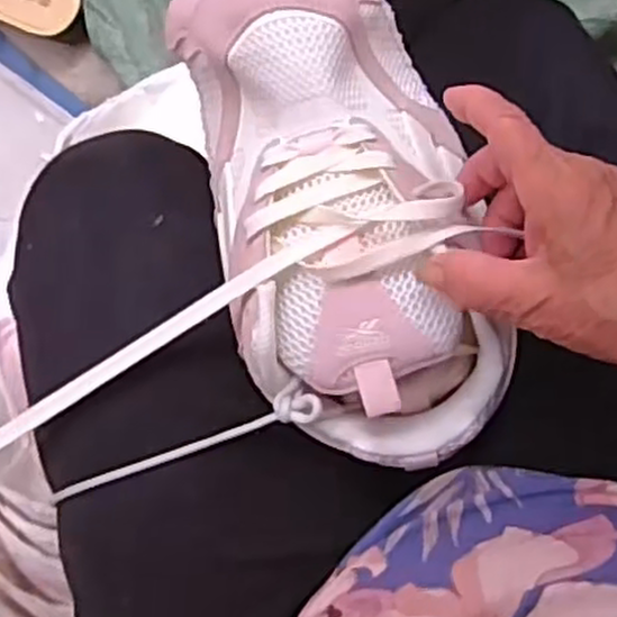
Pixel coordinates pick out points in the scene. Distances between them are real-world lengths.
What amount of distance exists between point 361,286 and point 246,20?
0.13m

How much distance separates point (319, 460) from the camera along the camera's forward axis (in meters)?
0.39

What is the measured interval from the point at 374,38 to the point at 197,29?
82 millimetres

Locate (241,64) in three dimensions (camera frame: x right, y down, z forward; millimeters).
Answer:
(-29, -110, 367)

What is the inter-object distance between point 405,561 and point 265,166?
0.18 metres

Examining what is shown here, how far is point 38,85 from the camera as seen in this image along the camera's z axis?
32.27 inches

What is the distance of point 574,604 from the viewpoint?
29.2 centimetres

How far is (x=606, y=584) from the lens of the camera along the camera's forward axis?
0.960ft

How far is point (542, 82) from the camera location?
382mm

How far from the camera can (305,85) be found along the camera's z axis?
0.36 meters

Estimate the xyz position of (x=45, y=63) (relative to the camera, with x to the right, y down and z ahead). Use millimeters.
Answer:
(-247, -239, 820)

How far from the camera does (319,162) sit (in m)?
0.36

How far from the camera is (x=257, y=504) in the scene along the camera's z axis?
0.38 metres

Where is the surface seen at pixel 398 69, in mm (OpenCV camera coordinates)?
(45, -119, 392)

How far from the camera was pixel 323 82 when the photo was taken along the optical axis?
362 millimetres

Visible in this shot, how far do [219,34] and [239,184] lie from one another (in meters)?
0.07
